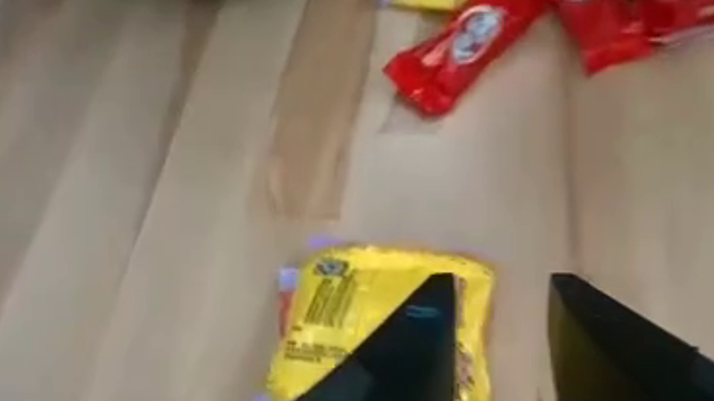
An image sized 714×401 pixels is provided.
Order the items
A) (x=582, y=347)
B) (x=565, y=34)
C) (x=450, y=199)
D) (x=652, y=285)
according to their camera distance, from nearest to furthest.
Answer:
(x=582, y=347) → (x=652, y=285) → (x=450, y=199) → (x=565, y=34)

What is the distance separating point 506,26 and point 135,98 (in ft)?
0.618

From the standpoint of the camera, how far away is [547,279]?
0.253 m

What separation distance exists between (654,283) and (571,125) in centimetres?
8.5

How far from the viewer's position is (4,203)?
312 millimetres

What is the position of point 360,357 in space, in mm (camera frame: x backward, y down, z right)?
(-75, 18, 1)

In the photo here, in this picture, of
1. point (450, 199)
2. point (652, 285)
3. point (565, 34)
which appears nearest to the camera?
point (652, 285)

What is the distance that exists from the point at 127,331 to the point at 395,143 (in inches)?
5.45

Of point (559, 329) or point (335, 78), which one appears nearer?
point (559, 329)

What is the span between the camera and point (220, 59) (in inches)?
13.40

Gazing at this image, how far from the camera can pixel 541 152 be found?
0.930 ft

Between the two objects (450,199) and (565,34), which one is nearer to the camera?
(450,199)

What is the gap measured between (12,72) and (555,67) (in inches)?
10.96

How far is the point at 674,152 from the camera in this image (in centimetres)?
27.3

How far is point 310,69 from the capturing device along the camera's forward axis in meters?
0.328

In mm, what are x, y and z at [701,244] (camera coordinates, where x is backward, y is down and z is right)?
(-249, 19, 146)

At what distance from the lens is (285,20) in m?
0.348

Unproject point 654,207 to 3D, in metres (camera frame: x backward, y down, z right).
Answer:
(-0.261, 0.003, 0.130)

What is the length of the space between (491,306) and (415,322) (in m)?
0.173

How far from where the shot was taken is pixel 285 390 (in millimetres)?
233

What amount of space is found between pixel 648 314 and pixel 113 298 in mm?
220

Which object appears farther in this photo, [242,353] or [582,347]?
[242,353]

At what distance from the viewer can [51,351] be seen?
27.2cm
